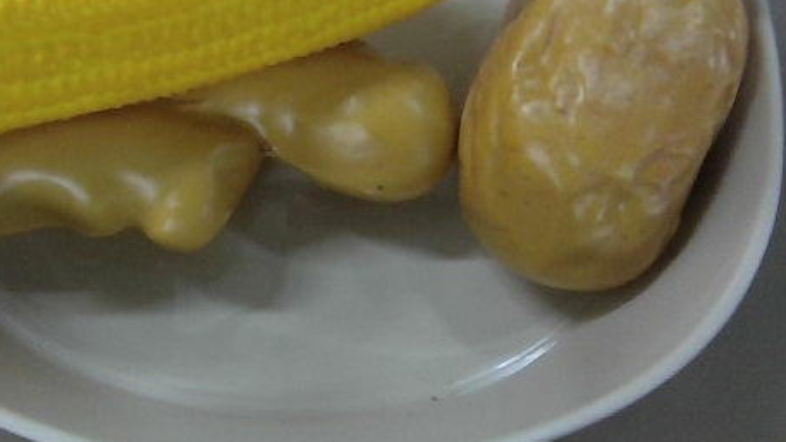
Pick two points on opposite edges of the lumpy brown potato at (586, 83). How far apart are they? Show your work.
True size ≈ 5.2 cm
Opposite edges: (495, 42), (713, 141)
Size in the image = √((713 − 495)² + (141 − 42)²) = 239 px
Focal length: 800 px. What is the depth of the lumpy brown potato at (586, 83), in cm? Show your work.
Depth = focal length × true size ÷ size in the image = 800 × 5.2 ÷ 239 = 17.4 cm
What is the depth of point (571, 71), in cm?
17.3
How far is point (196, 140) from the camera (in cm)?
19.1
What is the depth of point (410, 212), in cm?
21.7
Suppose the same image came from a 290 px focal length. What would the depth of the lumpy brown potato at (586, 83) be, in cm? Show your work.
Depth = focal length × true size ÷ size in the image = 290 × 5.2 ÷ 239 = 6.3 cm
